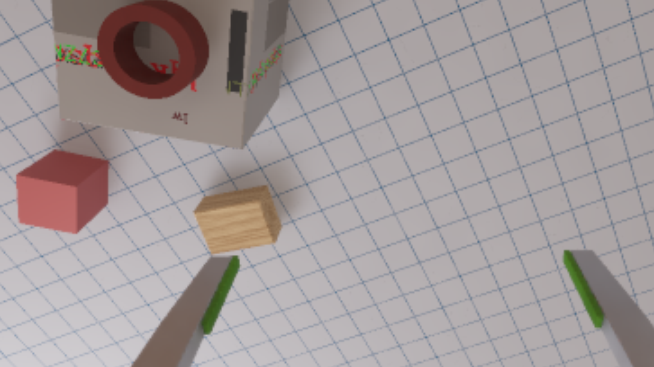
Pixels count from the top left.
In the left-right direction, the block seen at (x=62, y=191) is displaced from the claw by 242 millimetres left.
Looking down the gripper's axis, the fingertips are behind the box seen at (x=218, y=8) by 135 millimetres.
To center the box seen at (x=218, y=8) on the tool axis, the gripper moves 92 millimetres left and 49 millimetres up.
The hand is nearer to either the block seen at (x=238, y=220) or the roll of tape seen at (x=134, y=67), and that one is the roll of tape.
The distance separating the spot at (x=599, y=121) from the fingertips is 278 millimetres.
